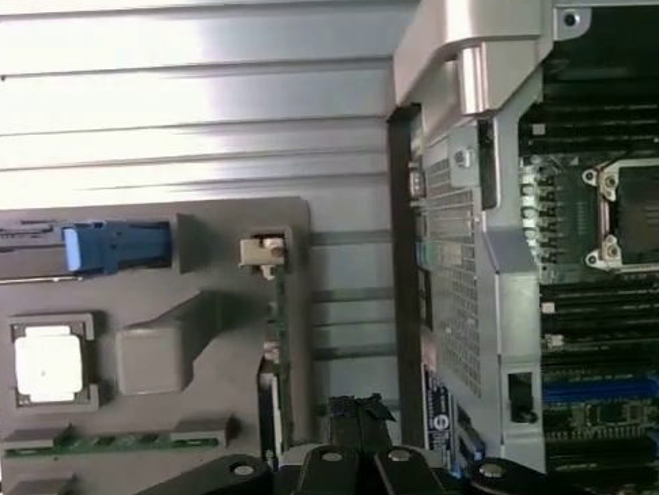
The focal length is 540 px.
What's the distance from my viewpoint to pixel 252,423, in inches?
14.5
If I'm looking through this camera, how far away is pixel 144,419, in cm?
36.6
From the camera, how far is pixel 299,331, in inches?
14.5
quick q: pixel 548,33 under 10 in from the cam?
Yes.
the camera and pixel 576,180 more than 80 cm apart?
No.
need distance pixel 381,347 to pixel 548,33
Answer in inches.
9.2
